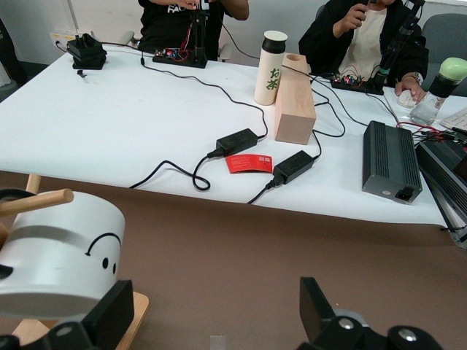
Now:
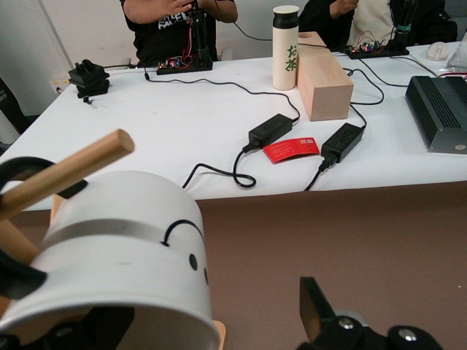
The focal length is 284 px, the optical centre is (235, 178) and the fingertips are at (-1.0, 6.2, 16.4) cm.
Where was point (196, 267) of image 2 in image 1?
[106, 266]
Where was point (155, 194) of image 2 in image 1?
[89, 212]
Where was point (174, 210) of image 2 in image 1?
[102, 226]
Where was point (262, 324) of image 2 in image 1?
[178, 304]
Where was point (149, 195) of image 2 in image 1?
[85, 212]
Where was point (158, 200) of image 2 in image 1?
[90, 216]
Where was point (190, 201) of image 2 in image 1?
[117, 217]
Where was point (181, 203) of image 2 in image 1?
[109, 219]
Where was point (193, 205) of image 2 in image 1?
[119, 220]
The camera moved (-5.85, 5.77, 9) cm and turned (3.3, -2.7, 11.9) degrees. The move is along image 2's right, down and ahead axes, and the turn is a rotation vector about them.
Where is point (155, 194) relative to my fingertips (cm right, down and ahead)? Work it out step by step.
In image 1: (89, 212)
Lens distortion: small
Without the rotation = (89, 212) rotated by (-3.3, 2.7, -11.9) degrees = (116, 255)
Disparity in y = 255 - 194 = 61 px
Pixels from centre = 255 - 178 = 77 px
Depth = (focal length * move down - pixels from centre * move ahead) / disparity = (284 * 5.77 - 77 * 9) / 61 = (1638.68 - 693) / 61 = 945.68 / 61 = 15.5 cm
Right of the camera = (x - centre x) * depth / focal length = (155 - 235) * 15.5 / 284 = -4.4 cm
Down from the camera = (y - centre y) * depth / focal length = (194 - 178) * 15.5 / 284 = 0.9 cm
Offset = (right, down, depth) - fingertips = (-4.4, 0.9, 15.5) - (-1.0, 6.2, 16.4) = (-3.4, -5.3, -0.9) cm
Is that point where the fingertips would close? no
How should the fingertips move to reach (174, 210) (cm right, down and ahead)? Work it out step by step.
In image 1: (102, 226)
Lens distortion: small
Without the rotation = (102, 226) rotated by (-3.3, 2.7, -11.9) degrees = (130, 267)
Disparity in y = 267 - 210 = 57 px
Pixels from centre = 267 - 178 = 89 px
Depth = (focal length * move down - pixels from centre * move ahead) / disparity = (284 * 5.77 - 89 * 9) / 57 = (1638.68 - 801) / 57 = 837.68 / 57 = 14.7 cm
Right of the camera = (x - centre x) * depth / focal length = (174 - 235) * 14.7 / 284 = -3.2 cm
Down from the camera = (y - centre y) * depth / focal length = (210 - 178) * 14.7 / 284 = 1.7 cm
Offset = (right, down, depth) - fingertips = (-3.2, 1.7, 14.7) - (-1.0, 6.2, 16.4) = (-2.2, -4.5, -1.7) cm
Is that point where the fingertips would close? no
